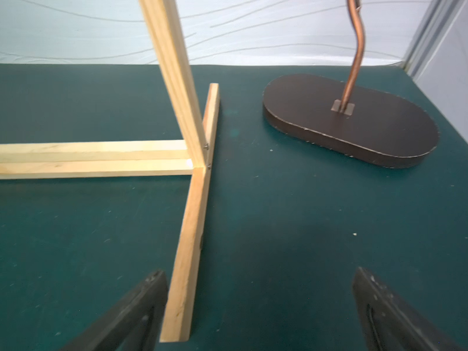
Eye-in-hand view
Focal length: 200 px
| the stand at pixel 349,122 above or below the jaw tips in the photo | above |
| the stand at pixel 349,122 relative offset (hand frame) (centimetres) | right 11.9, up 2.8, forward 19.1 |
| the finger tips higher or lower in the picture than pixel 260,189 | lower |
